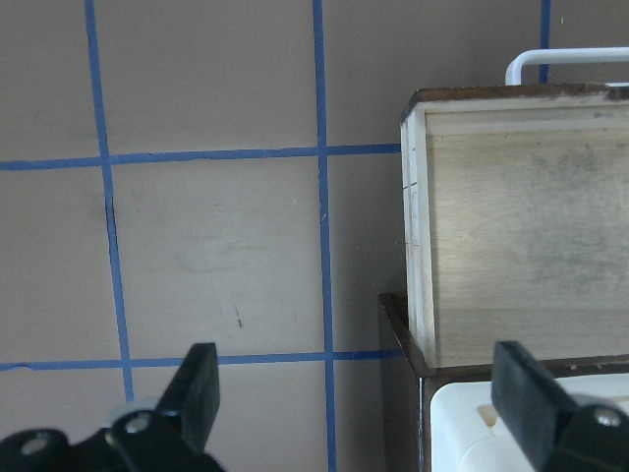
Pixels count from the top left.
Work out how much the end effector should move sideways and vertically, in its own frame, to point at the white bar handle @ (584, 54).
right 18.8 centimeters; up 13.5 centimeters
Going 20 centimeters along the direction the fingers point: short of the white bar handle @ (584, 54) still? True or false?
true
